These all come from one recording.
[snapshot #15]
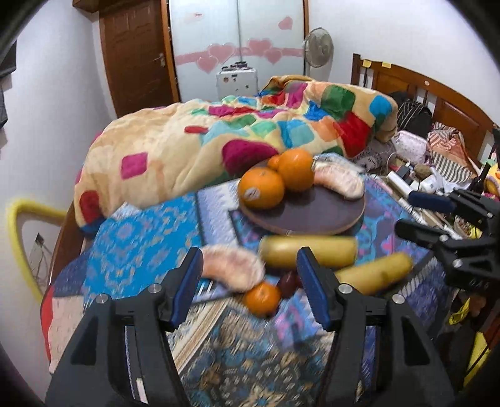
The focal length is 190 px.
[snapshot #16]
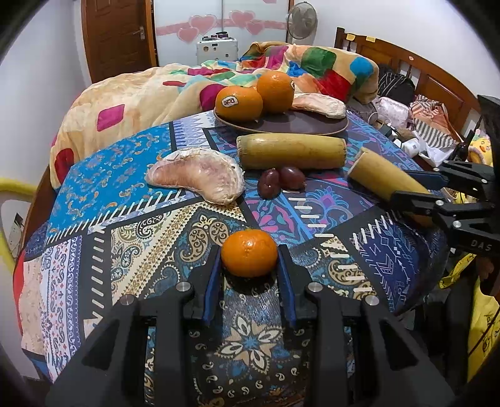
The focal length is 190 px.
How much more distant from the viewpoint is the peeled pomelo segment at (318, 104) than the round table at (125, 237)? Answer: About 11.7cm.
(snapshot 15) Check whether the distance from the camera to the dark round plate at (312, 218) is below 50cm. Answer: Yep.
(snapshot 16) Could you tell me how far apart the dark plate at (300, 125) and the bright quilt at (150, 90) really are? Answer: About 47.4cm.
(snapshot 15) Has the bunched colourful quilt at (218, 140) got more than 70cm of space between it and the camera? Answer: Nope.
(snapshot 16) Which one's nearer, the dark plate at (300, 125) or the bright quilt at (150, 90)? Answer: The dark plate.
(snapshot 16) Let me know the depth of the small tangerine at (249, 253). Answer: About 10.3cm.
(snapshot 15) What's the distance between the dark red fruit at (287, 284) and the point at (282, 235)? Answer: About 5.6cm.
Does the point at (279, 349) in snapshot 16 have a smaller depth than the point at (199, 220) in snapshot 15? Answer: Yep.
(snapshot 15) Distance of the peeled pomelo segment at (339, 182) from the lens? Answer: About 27.6cm.
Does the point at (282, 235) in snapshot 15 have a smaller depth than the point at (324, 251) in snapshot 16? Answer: Nope.
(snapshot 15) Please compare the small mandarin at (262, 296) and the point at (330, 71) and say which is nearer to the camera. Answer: The small mandarin at (262, 296).
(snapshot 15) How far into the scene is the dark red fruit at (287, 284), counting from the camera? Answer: About 18.2cm.
